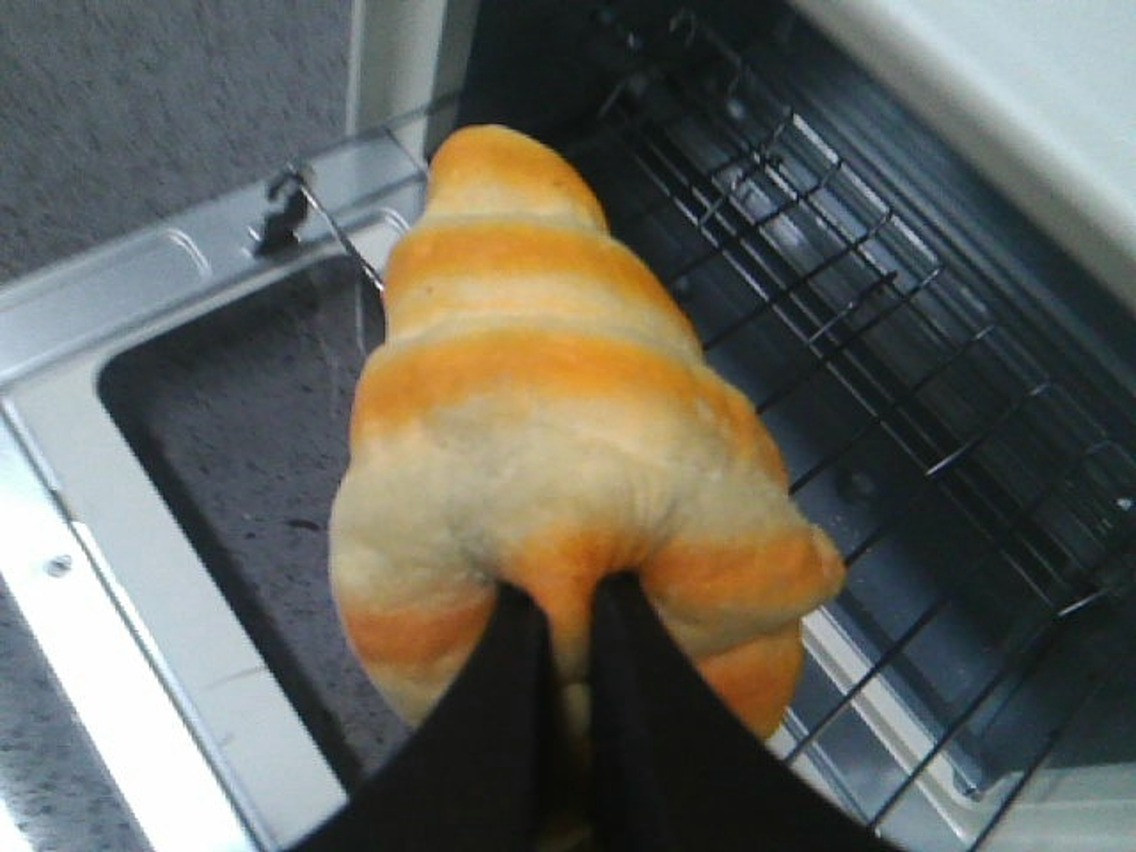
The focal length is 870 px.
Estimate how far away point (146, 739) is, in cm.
21.5
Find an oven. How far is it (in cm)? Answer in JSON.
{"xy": [890, 258], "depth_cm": 35.9}
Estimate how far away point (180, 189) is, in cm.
32.5
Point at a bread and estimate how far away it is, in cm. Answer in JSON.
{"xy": [551, 442], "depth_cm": 10.4}
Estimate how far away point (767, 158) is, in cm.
36.0
